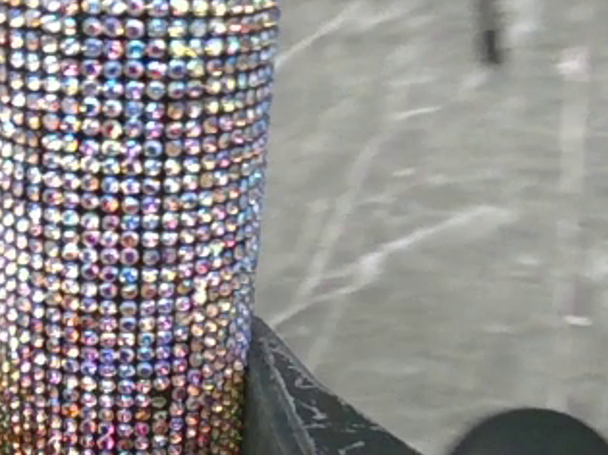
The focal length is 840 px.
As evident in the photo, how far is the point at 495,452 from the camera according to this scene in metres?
0.45

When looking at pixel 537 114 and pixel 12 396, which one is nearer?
pixel 12 396

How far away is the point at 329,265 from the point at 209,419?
1.211 feet

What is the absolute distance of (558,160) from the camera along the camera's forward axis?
1.730 feet

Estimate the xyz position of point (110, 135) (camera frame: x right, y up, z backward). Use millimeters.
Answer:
(-21, 10, -90)

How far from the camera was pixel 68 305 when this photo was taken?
0.10 meters

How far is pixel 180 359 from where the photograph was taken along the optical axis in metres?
0.10

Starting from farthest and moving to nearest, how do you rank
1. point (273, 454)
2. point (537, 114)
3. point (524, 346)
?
point (537, 114)
point (524, 346)
point (273, 454)

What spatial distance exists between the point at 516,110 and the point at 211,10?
465 mm

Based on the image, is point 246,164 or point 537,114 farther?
point 537,114

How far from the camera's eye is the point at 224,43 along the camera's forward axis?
92mm

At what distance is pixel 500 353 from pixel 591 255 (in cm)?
8.3

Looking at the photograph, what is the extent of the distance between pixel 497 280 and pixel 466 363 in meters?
0.05

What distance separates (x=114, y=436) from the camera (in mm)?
104

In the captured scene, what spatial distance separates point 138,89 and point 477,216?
1.419ft

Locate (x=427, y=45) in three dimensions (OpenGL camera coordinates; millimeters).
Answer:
(73, 112, -533)

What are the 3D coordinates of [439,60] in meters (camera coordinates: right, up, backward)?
(0.080, 0.102, -0.532)

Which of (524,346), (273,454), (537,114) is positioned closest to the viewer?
(273,454)

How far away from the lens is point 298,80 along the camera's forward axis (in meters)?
0.51

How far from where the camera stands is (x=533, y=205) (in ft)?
1.69

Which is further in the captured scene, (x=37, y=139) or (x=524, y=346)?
(x=524, y=346)

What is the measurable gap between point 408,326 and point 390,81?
150 mm

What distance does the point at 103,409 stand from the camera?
10.2 cm
